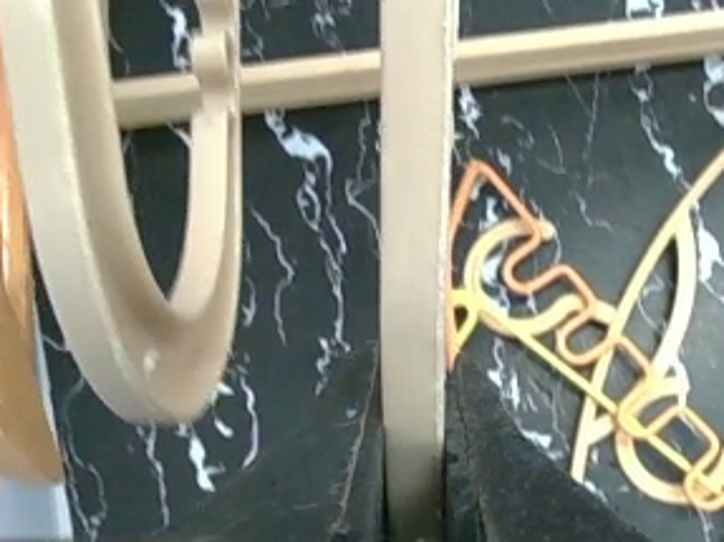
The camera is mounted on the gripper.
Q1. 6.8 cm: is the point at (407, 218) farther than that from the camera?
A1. yes

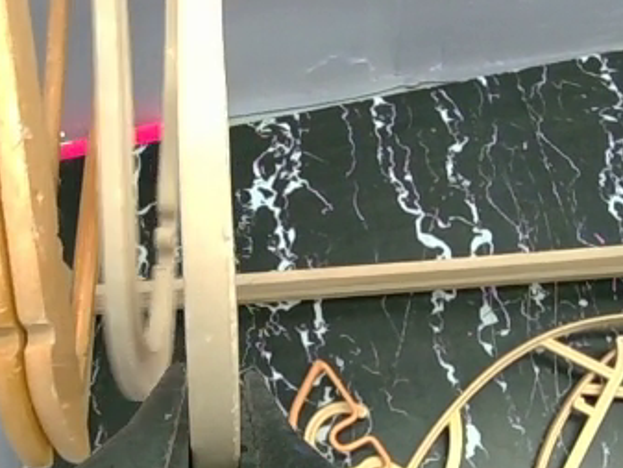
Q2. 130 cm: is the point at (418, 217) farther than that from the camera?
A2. no

